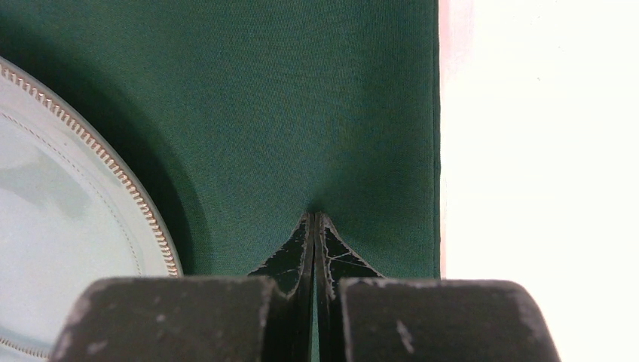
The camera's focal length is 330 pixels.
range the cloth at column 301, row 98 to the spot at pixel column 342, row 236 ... 6.5 cm
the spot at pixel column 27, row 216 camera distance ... 17.3 cm
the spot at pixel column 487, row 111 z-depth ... 12.5 cm
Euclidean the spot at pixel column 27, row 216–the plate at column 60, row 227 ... 1.9 cm
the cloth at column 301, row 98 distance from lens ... 12.9 cm
